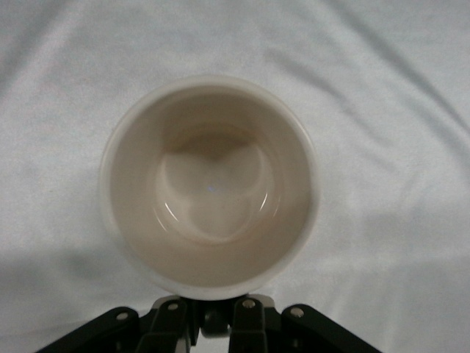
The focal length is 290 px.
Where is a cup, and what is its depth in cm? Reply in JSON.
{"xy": [209, 189], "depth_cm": 18.7}
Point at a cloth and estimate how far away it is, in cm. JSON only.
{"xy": [372, 73], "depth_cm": 25.0}
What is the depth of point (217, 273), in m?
0.139
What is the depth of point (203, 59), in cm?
23.8
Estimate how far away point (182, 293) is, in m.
0.119
